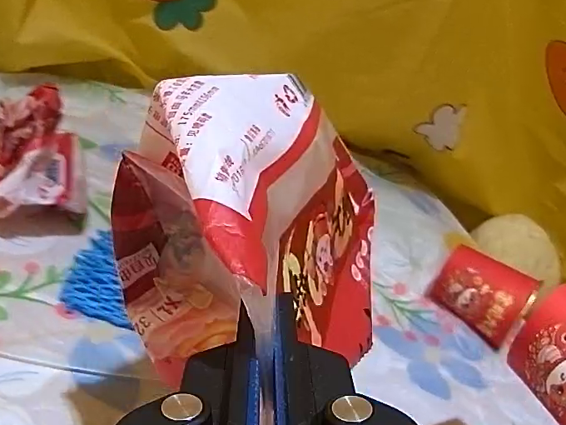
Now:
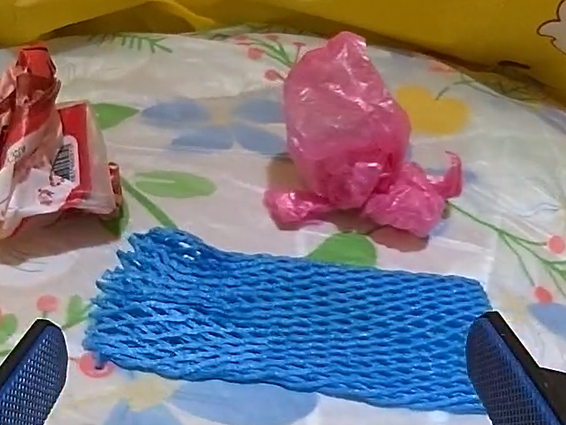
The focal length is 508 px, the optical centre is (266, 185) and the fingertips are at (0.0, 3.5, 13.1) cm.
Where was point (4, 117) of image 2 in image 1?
[24, 131]
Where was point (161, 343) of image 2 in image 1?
[114, 302]
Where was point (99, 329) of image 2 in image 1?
[72, 288]
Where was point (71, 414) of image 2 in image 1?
[51, 339]
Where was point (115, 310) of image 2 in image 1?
[84, 276]
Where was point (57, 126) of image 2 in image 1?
[54, 145]
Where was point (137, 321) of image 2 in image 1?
[98, 286]
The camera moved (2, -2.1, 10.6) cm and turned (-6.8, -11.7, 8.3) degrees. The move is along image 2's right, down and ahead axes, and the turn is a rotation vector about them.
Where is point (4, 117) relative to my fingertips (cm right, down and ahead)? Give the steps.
Same point in image 1: (24, 131)
Lens distortion: large, but it mostly cancels out here
Corrected for the turn = (24, 131) rotated by (6.8, 11.7, -8.3) degrees = (130, 102)
Disparity in x = 130 - 4 = 126 px
Pixels from centre = 130 - 266 = -136 px
Depth = (focal length · move right - pixels from centre · move ahead) / disparity = (508 · 2 - (-136) · 10.6) / 126 = (1016 - (-1441.6)) / 126 = 2457.6 / 126 = 19.5 cm
Right of the camera ≈ -11.2 cm
Down from the camera ≈ -2.9 cm
From the fingertips = (right, down, depth) - fingertips = (-11.2, -2.9, 19.5) - (0.0, 3.5, 13.1) = (-11.2, -6.4, 6.4) cm
Between the fingers? no
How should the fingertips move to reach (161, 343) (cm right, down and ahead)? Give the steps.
Same point in image 1: (114, 302)
Lens distortion: small
Corrected for the turn = (114, 302) rotated by (6.8, 11.7, -8.3) degrees = (237, 249)
Disparity in y = 249 - 343 = -94 px
Pixels from centre = 249 - 185 = 64 px
Depth = (focal length · move down - pixels from centre · move ahead) / disparity = (508 · (-2.1) - 64 · 10.6) / (-94) = (-1066.8 - 678.4) / (-94) = -1745.2 / (-94) = 18.6 cm
Right of the camera ≈ -4.0 cm
Down from the camera ≈ 6.1 cm
From the fingertips = (right, down, depth) - fingertips = (-4.0, 6.1, 18.6) - (0.0, 3.5, 13.1) = (-4.0, 2.6, 5.5) cm
Between the fingers? no
